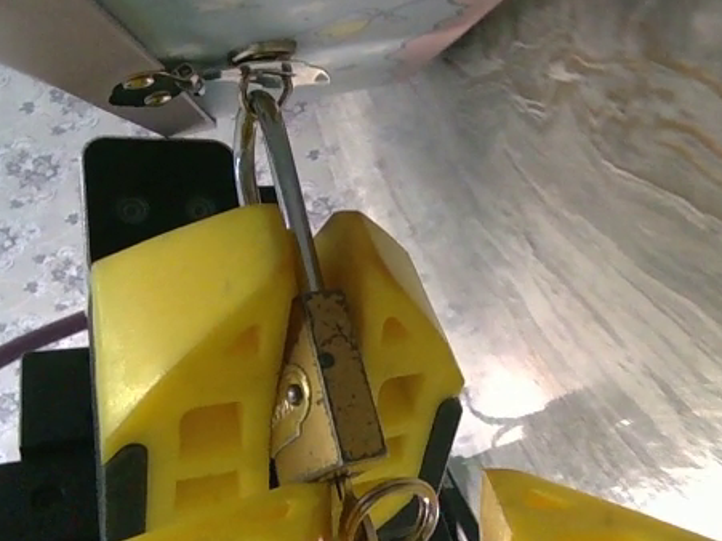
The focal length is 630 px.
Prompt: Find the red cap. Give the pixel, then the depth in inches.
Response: There isn't a red cap in this view.

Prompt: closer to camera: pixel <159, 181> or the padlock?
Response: The padlock

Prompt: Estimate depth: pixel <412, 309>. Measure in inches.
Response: 3.8 inches

